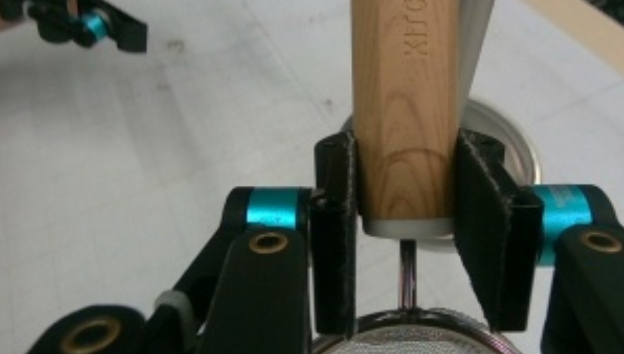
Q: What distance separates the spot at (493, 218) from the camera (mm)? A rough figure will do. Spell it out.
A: seventy-two millimetres
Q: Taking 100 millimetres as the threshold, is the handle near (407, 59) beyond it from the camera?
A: no
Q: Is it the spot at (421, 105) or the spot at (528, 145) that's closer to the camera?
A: the spot at (421, 105)
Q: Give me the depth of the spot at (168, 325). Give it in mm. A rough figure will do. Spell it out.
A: sixty-one millimetres
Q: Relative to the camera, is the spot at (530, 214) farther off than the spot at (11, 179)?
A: no
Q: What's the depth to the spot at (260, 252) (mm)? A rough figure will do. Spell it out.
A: sixty-seven millimetres
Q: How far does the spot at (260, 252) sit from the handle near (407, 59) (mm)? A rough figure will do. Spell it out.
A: forty-four millimetres
